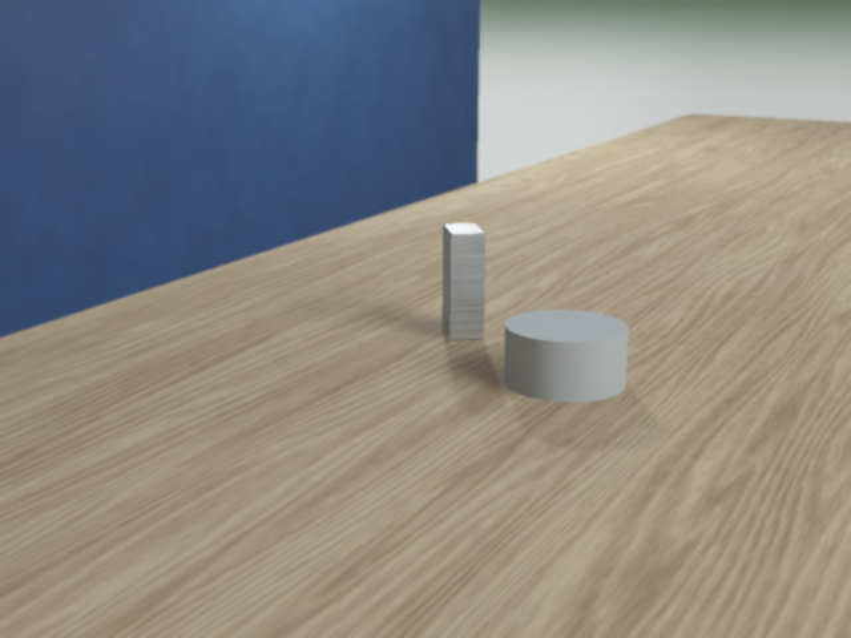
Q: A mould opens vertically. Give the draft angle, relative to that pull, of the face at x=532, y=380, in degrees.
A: 0
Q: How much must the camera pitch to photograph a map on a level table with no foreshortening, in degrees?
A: 75
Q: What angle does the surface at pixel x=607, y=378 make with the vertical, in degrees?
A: 0
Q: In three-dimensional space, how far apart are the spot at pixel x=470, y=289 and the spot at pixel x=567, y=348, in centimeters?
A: 10.1
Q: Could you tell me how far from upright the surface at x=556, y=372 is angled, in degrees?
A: 0
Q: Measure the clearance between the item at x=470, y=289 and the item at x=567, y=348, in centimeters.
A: 4.9
